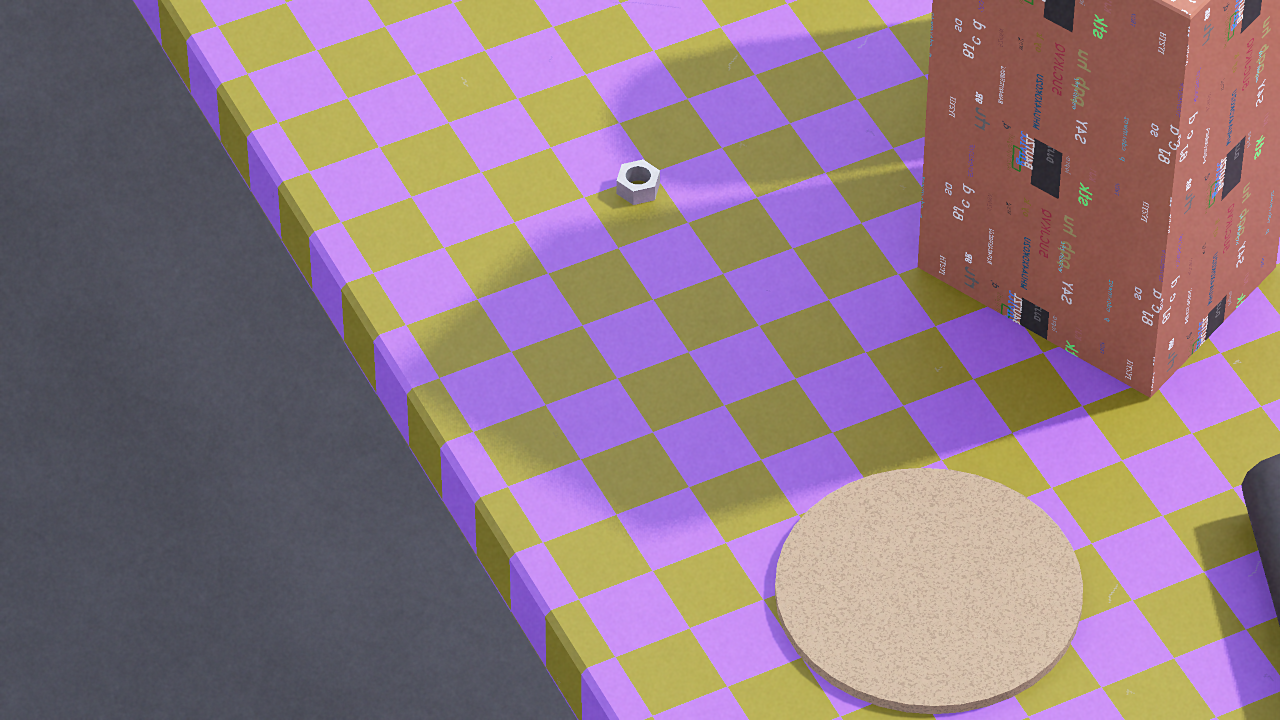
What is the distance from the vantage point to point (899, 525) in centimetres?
167.7

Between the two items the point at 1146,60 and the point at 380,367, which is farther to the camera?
the point at 380,367

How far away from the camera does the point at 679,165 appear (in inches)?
70.31

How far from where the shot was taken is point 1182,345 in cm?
171.8

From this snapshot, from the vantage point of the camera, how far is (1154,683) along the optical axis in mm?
1641

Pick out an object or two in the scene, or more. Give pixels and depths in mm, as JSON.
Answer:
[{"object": "coaster", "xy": [928, 590], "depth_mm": 1660}]

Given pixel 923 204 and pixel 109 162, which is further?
pixel 109 162

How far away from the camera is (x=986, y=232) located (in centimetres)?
171.9

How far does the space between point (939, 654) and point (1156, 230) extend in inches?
5.79

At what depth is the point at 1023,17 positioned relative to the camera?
164.1 cm

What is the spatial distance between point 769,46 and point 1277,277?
0.637ft

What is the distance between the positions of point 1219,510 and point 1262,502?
0.03m

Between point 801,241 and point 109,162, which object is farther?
point 109,162

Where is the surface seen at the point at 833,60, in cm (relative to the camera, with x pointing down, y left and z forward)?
(-10.1, -6.5, 181.8)

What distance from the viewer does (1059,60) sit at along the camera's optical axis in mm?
1642

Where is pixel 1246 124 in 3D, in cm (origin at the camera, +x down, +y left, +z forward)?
(-7.3, -18.7, 167.0)

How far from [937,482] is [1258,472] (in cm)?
10.0

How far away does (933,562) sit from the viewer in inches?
65.65
